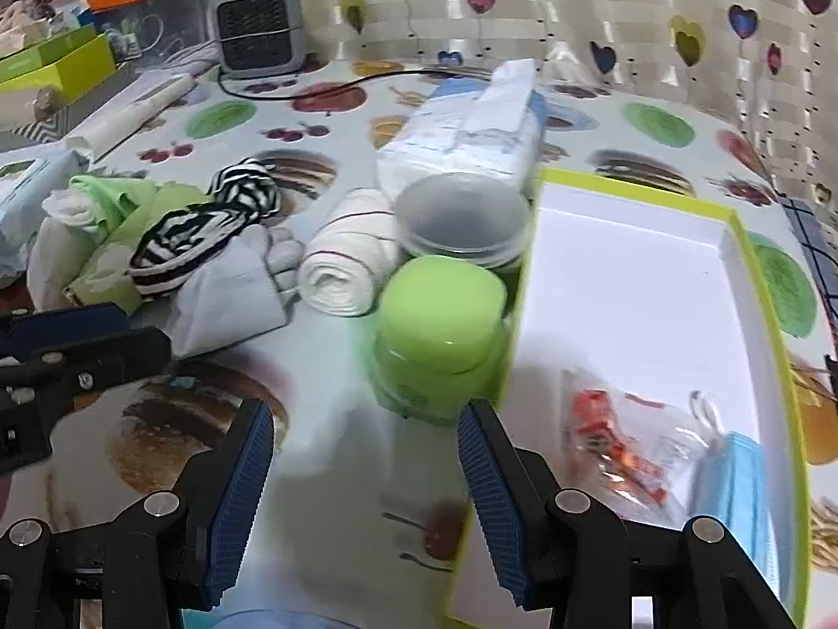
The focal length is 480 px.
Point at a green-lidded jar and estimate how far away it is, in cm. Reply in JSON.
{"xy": [439, 341], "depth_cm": 17.5}
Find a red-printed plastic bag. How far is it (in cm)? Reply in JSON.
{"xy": [621, 446], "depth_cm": 15.6}
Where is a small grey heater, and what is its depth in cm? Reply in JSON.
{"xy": [260, 26], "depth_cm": 52.9}
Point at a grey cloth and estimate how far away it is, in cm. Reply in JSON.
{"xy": [229, 294], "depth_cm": 23.2}
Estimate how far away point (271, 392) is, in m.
0.234
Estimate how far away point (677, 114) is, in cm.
42.9
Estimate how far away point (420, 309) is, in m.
0.184
